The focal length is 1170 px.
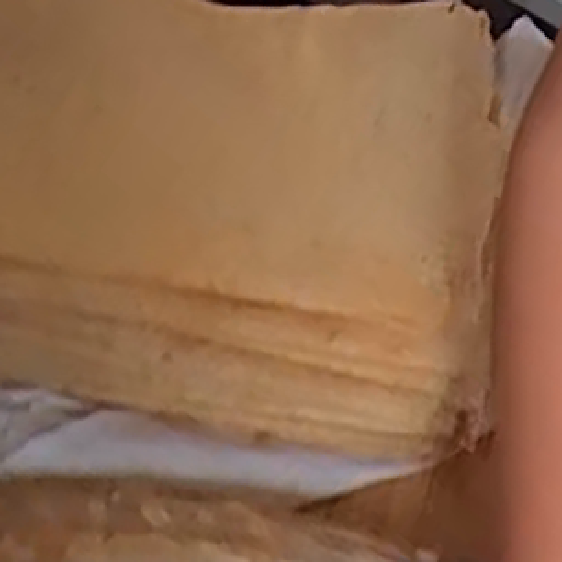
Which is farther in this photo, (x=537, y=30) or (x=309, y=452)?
(x=537, y=30)

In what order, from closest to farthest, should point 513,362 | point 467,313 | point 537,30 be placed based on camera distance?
point 513,362, point 467,313, point 537,30

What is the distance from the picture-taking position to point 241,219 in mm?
535

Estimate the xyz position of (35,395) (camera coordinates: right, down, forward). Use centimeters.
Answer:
(-11.6, 5.4, 58.1)

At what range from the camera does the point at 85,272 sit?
52.2 cm

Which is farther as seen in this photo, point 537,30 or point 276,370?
point 537,30

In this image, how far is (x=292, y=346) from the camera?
1.690 feet

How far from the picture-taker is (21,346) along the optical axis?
556mm

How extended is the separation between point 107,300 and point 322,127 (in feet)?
0.43

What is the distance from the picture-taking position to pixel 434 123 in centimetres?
54.8

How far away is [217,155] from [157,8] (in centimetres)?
10.1

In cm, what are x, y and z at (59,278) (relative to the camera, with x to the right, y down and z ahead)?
(-9.5, -0.2, 52.2)

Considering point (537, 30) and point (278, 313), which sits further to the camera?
point (537, 30)

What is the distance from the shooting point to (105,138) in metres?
0.55

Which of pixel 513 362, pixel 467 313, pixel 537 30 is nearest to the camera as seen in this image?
pixel 513 362

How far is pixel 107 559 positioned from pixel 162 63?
0.23 meters

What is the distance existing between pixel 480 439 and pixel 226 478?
11.9 centimetres

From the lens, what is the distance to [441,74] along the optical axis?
1.830 feet

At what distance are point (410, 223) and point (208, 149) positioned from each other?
0.10 m

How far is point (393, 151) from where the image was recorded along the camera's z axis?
548mm

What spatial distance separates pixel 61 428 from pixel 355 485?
139 mm

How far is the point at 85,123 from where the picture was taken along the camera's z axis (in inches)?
21.70

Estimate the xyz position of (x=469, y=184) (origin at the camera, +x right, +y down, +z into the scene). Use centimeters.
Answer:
(8.6, -4.4, 53.0)
